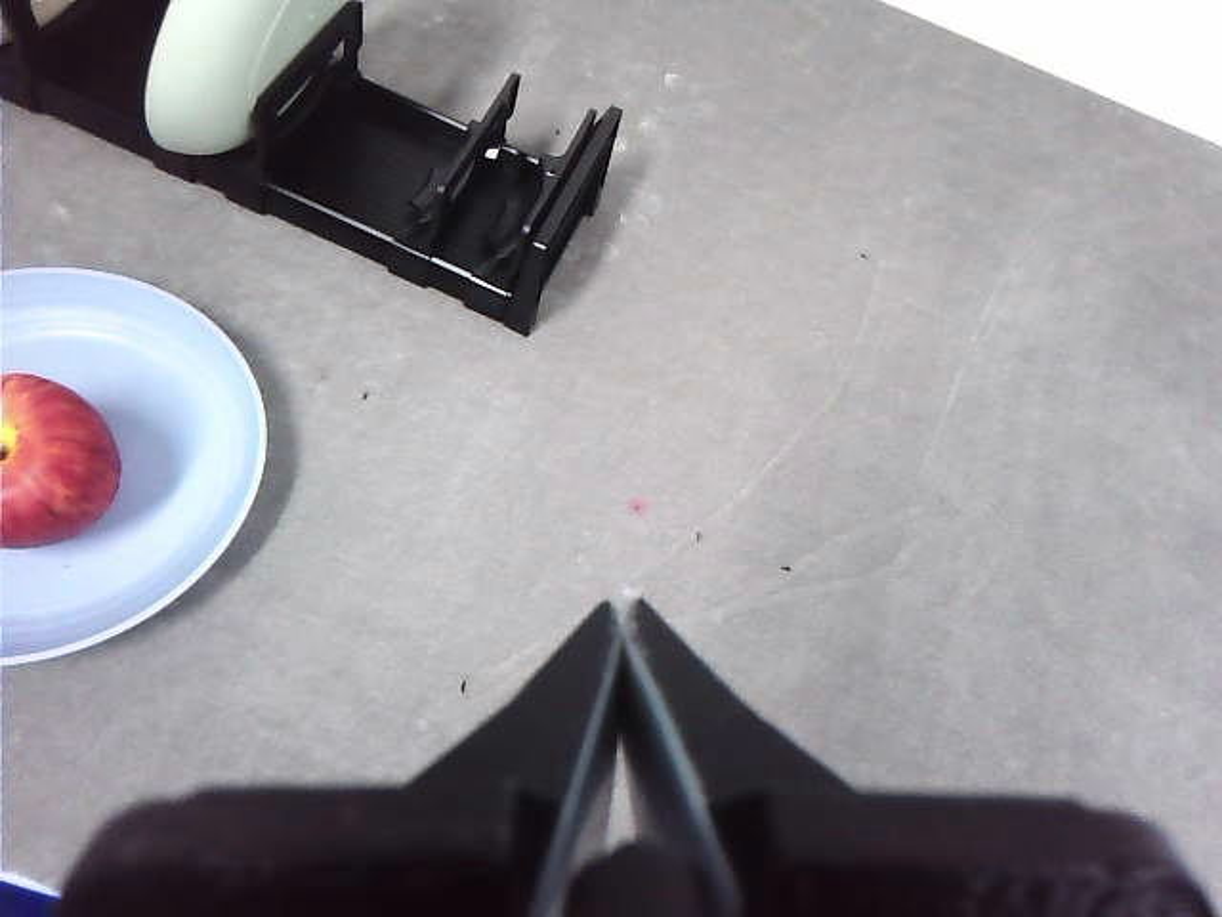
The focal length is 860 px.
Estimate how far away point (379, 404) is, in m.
0.472
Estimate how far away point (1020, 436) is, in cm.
56.6
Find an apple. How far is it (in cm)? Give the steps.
Location: (56, 461)
Opposite edges: (61, 384), (61, 541)
Span in pixels = 541 - 384 = 157 px
Physical span ~ 6.7 cm
Distance = focal length * physical span / span in pixels = 860 * 6.7 / 157 = 36.7 cm
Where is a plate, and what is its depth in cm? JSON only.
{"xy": [174, 423], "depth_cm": 43.7}
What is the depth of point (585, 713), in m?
0.093
